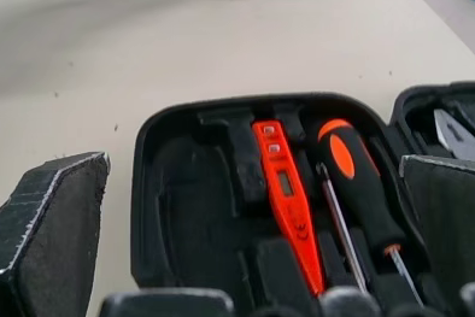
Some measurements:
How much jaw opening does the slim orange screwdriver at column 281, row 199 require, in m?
0.018 m
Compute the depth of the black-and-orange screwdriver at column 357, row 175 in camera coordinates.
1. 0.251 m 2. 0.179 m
1
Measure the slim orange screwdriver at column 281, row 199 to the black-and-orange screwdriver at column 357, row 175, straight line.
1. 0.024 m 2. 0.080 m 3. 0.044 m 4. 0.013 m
3
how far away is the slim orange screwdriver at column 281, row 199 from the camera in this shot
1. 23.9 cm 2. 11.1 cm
1
